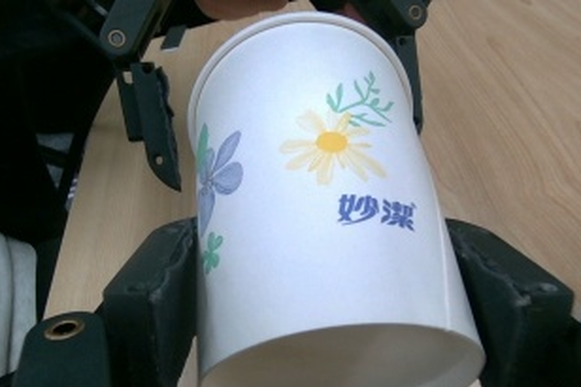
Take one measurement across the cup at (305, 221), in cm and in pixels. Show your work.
Real span ≈ 4.9 cm
Edges: (199, 226), (442, 215)
Span in pixels = √((442 - 199)² + (226 - 215)²) = 243 px
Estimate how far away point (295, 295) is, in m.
0.07
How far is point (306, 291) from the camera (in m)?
0.07
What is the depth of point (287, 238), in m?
0.07
